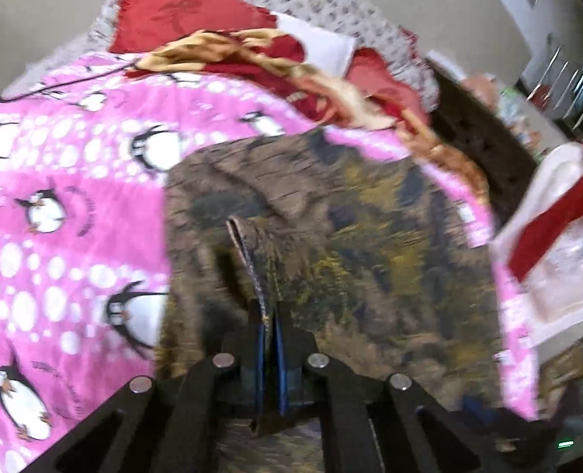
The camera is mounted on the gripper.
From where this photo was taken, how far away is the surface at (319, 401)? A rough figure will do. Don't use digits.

seven centimetres

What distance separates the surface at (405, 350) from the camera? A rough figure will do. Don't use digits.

nineteen centimetres

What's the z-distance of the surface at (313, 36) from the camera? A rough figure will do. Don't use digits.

sixty-two centimetres

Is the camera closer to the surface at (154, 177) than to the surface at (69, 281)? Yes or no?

no

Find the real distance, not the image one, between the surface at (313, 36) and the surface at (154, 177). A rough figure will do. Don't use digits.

seventy-two centimetres

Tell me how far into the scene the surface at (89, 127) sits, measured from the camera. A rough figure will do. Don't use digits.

seventeen centimetres

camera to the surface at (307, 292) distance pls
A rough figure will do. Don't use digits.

sixteen centimetres

